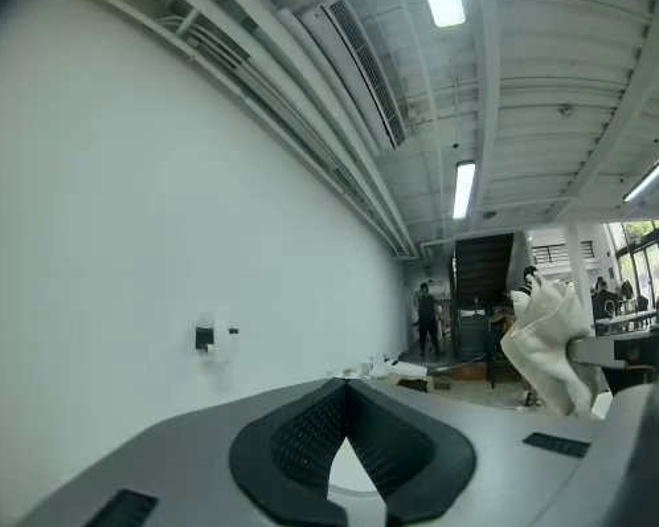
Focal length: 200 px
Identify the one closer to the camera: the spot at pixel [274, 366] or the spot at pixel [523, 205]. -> the spot at pixel [274, 366]
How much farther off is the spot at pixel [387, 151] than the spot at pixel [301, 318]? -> 65 cm
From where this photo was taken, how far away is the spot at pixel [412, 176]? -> 252 cm
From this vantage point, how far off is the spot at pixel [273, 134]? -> 157 cm
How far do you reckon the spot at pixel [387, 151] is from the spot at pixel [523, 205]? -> 261 cm
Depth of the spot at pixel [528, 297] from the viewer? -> 19 cm
